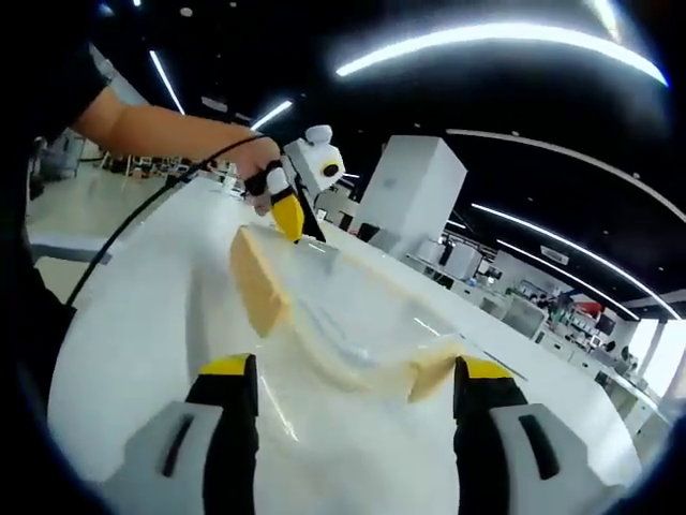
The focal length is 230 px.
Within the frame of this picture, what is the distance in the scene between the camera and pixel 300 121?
4.459 meters

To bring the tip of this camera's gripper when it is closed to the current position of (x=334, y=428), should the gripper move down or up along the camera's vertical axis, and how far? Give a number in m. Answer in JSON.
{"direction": "down", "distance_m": 0.053}

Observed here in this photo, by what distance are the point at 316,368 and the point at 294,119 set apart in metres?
5.677

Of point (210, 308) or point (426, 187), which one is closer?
point (210, 308)

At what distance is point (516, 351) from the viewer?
48.1 centimetres

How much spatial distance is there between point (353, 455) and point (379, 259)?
97.1 centimetres

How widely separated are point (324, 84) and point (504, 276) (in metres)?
6.074

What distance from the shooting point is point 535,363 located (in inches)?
17.03

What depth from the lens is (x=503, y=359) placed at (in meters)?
0.377

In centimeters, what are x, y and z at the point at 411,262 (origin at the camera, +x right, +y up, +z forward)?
(76.0, -0.1, 302.6)

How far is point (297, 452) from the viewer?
0.090 meters

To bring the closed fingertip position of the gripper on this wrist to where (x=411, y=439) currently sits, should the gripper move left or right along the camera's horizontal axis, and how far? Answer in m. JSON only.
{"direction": "right", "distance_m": 0.030}

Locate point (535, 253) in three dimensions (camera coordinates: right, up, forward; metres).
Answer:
(4.737, 0.224, 4.579)

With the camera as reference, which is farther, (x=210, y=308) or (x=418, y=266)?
(x=418, y=266)

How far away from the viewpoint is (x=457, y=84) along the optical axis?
1763mm

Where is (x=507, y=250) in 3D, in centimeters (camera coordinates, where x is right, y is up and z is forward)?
(411.2, 31.7, 513.0)

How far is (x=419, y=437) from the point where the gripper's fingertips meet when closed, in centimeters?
8.8

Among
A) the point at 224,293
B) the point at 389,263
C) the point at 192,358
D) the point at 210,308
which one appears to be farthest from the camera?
the point at 389,263

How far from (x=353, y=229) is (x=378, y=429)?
12.097 feet

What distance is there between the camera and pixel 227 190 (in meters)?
1.058

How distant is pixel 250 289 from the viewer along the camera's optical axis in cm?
11.8

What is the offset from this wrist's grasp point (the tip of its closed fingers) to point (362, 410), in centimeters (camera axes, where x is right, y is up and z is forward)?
(-0.5, -5.7, 1.8)

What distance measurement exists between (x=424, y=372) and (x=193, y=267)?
269 mm

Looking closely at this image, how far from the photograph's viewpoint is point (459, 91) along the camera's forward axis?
73.52 inches

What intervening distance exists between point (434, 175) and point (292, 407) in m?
3.440

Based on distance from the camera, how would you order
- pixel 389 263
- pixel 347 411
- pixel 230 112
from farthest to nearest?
1. pixel 230 112
2. pixel 389 263
3. pixel 347 411

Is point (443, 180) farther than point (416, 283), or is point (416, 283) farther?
point (443, 180)
